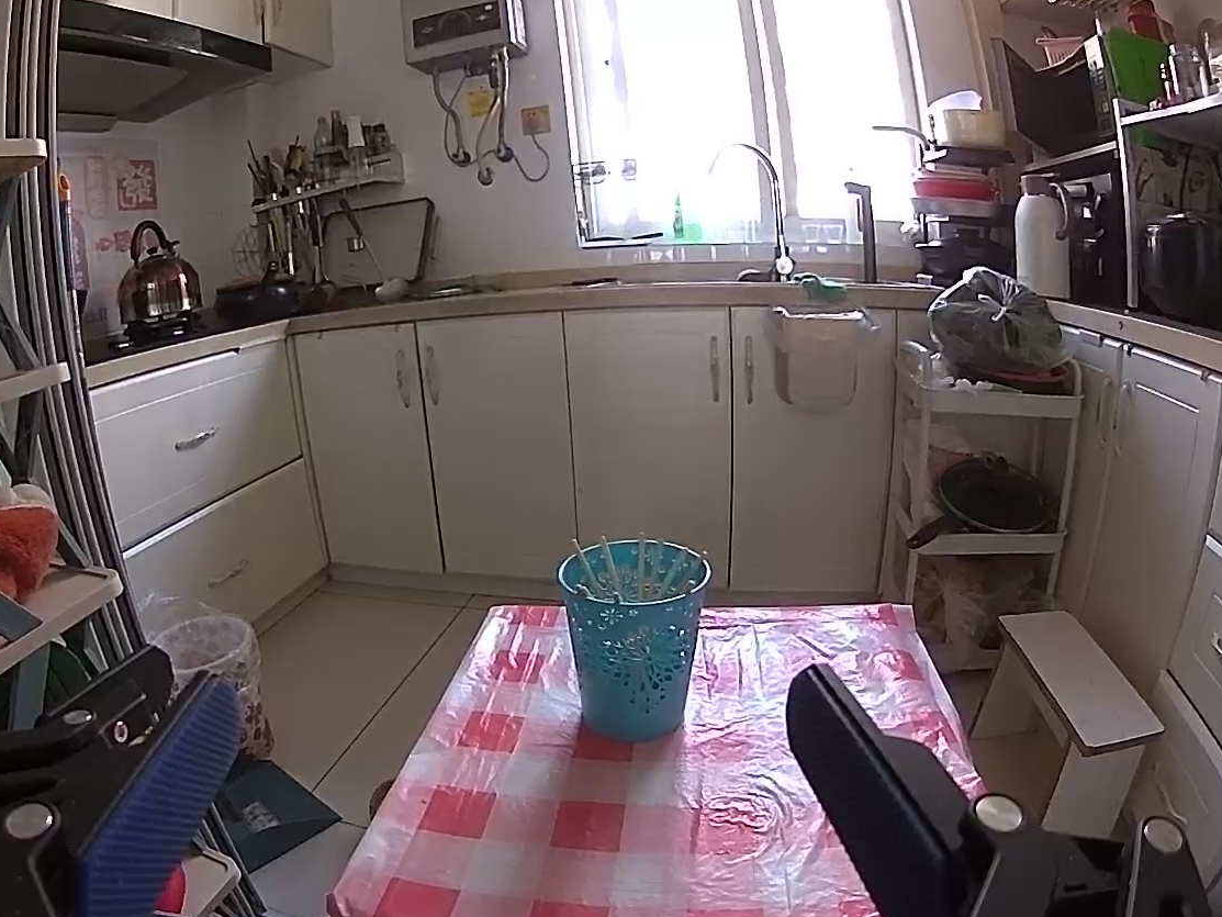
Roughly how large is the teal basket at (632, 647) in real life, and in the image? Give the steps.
Physical span ~ 19.2 cm
Edges: (603, 736), (640, 543)
Span in pixels = sqrt((640 - 603)**2 + (736 - 543)**2) = 197 px
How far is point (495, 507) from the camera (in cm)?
171.6
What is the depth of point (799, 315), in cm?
120.2
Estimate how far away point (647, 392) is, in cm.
149.8
